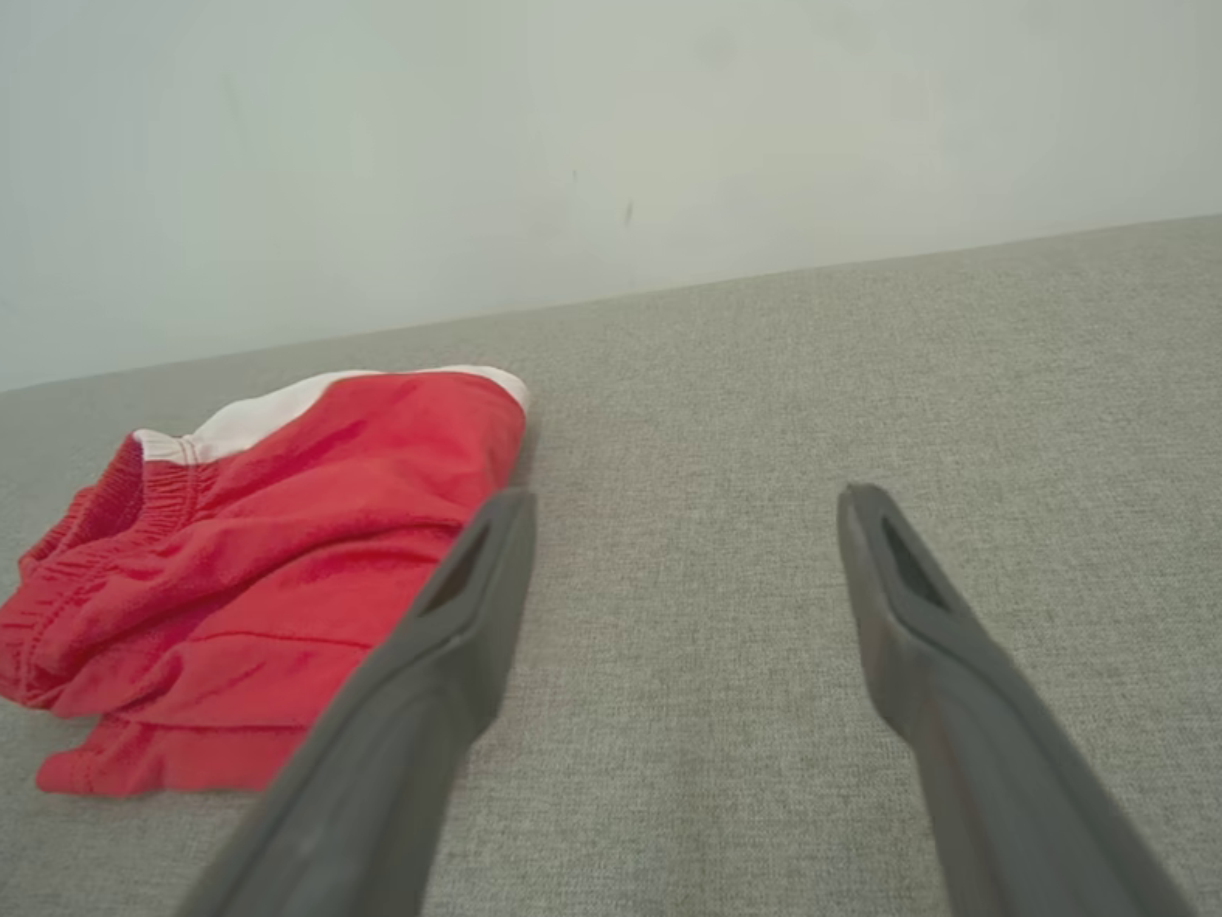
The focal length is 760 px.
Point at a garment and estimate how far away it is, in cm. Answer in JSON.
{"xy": [233, 565], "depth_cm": 22.4}
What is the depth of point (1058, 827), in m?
0.063
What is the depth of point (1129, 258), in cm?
37.5
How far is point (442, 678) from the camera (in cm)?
7.9
